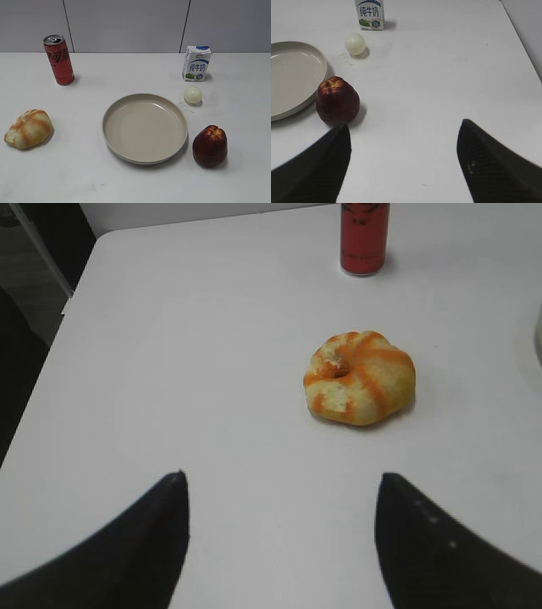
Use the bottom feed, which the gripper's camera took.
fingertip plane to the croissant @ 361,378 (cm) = 21.9
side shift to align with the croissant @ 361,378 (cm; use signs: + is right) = 6.9
